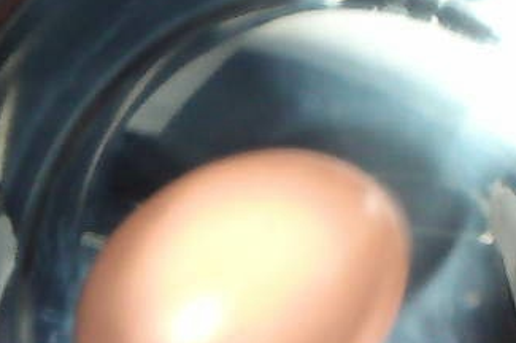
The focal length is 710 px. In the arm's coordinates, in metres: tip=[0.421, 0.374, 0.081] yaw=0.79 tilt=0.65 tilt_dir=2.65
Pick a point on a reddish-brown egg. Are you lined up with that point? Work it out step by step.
Reddish-brown egg: pixel (243, 285)
Spot straight below the gripper: (259, 217)
Offset right in the picture: about 0.004 m
Offset up in the picture: about -0.011 m
Picture right, in the arm's axes = (cos(yaw), sin(yaw)) = (cos(0.79), sin(0.79)) = (0.704, 0.710)
Picture up, in the arm's axes = (-sin(yaw), cos(yaw)) = (-0.710, 0.704)
Move = offset right * picture right + offset up * picture up = 0.004 * (0.704, 0.710) + (-0.011) * (-0.710, 0.704) = (0.011, -0.005) m
Target = tip + move = (0.421, 0.374) + (0.011, -0.005) = (0.432, 0.369) m
Length of the move = sqrt(0.011^2 + (-0.005)^2) = 0.012 m
Lined up (within 0.02 m)? 0.012 < 0.02, so yes
